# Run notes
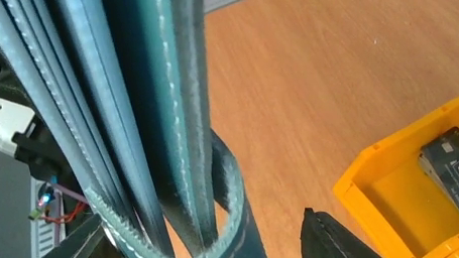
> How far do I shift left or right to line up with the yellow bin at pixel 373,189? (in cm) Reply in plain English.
Compared with the fingertips, the yellow bin at pixel 373,189 sits off to the side by 19.3 cm right.
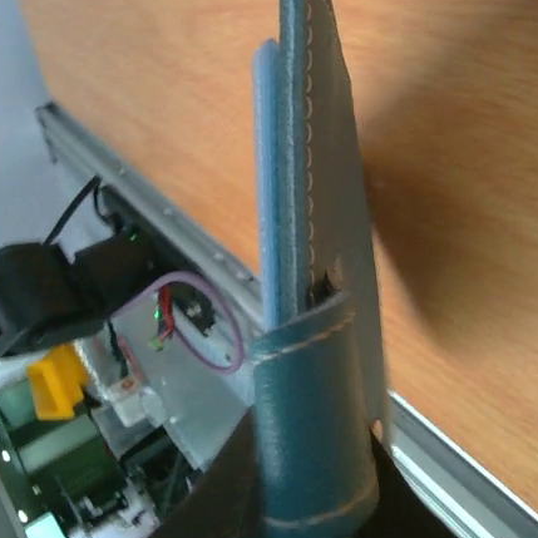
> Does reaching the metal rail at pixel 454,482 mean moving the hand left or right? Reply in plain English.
In this image, the metal rail at pixel 454,482 sits on the gripper's right.
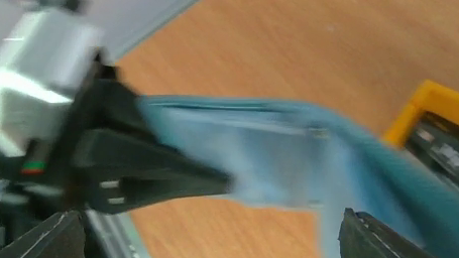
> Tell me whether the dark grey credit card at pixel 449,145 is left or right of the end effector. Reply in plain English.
To bring the tool in line with the dark grey credit card at pixel 449,145, nudge it right.
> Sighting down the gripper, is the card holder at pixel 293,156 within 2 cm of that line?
no
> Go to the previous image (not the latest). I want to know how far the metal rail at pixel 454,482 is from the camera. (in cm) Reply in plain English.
The distance between the lens and the metal rail at pixel 454,482 is 24.6 cm.
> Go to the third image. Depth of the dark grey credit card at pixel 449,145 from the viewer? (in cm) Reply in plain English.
Measured from the camera, the dark grey credit card at pixel 449,145 is 43.0 cm away.
